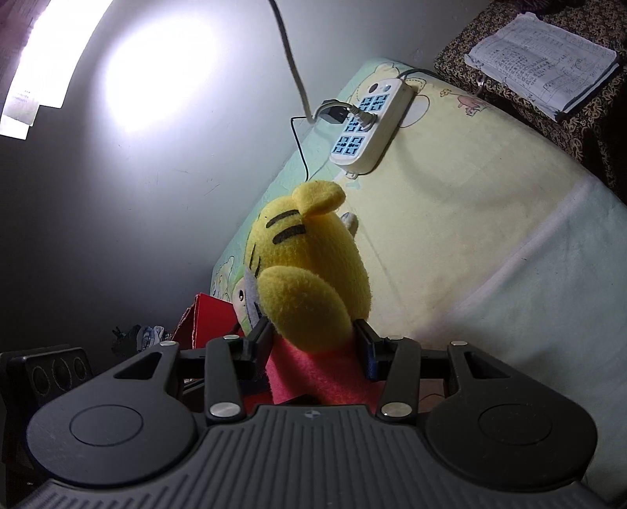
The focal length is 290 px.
Depth comparison between the spot at [223, 36] and the spot at [192, 181]: which is farther?
[a] the spot at [223, 36] [b] the spot at [192, 181]

[b] the spot at [192, 181]

Depth comparison between the spot at [379, 260] and the spot at [493, 314]: which is farther?
[a] the spot at [379, 260] [b] the spot at [493, 314]

[a] the spot at [379, 260]

Depth comparison between the spot at [312, 231] and the spot at [531, 184]: which is farther?
[a] the spot at [531, 184] [b] the spot at [312, 231]

[a] the spot at [531, 184]

How far is the spot at [543, 104] from where the picture was taken?
[a] 18.1 in [b] 7.2 in [c] 11.5 in

[c] 11.5 in

Give me the direct distance from the spot at [379, 260] to the spot at [493, 314].
[a] 9.6 in [b] 24.7 in [c] 6.0 in [d] 15.4 in

[c] 6.0 in

what is distance between the spot at [192, 181] and the spot at [312, 231]
[a] 13.6 in [b] 26.5 in [c] 3.6 in [d] 7.0 in

[b] 26.5 in

